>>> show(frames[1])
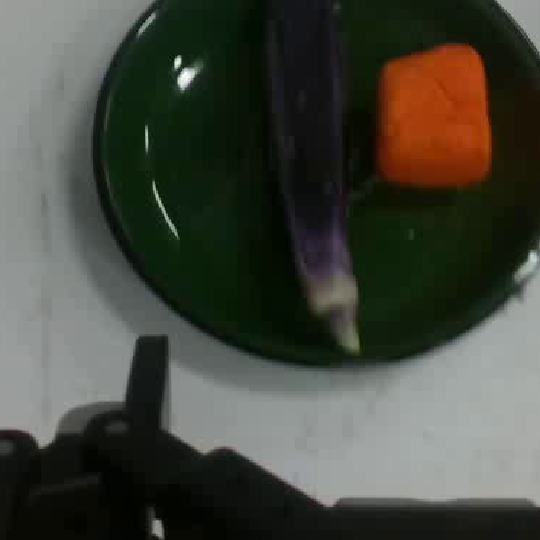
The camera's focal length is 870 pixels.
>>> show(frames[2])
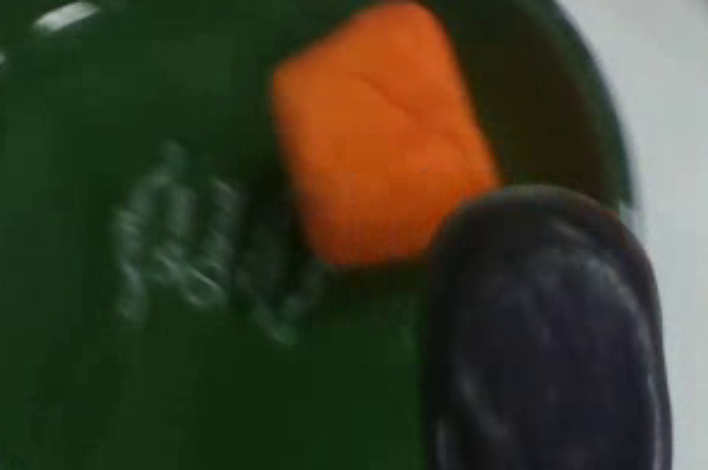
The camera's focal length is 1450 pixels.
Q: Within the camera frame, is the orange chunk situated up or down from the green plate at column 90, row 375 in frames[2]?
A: Up
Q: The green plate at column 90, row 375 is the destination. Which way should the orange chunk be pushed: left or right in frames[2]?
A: Left
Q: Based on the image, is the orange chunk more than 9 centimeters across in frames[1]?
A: No
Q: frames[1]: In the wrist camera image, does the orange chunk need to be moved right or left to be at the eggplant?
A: Left
